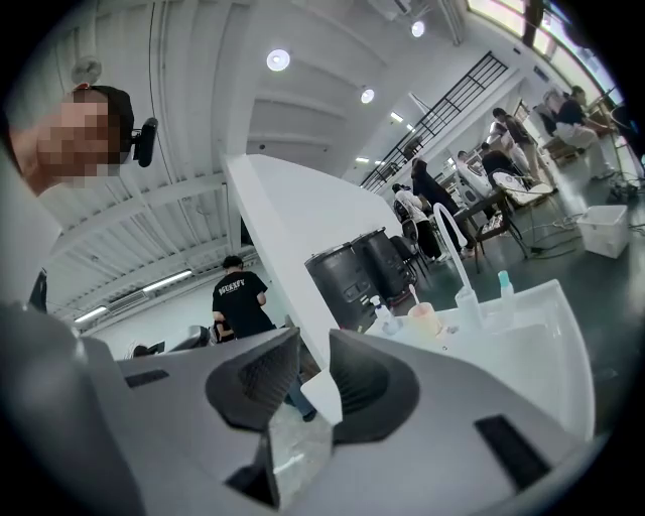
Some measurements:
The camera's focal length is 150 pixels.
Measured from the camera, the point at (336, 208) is 114 inches away.
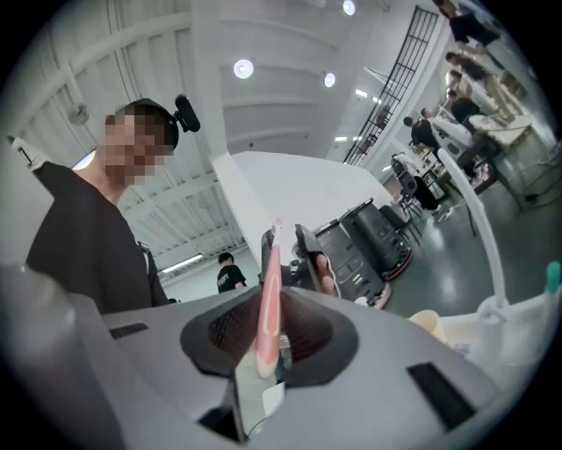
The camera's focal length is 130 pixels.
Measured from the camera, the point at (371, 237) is 56 inches away.
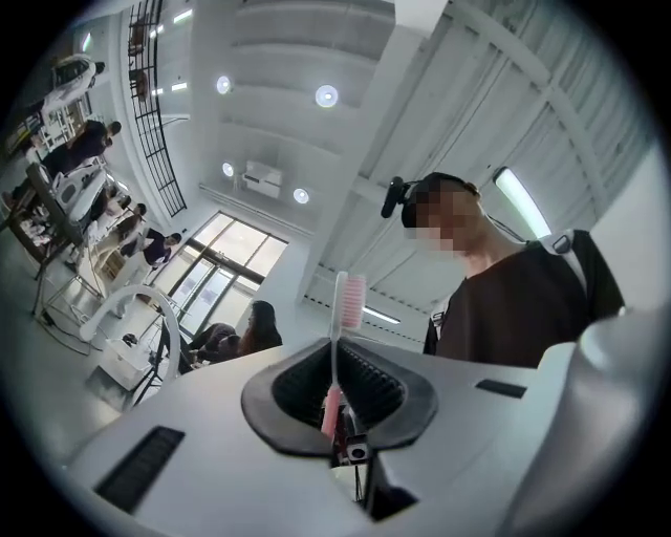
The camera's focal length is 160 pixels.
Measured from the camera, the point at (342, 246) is 98 inches away.
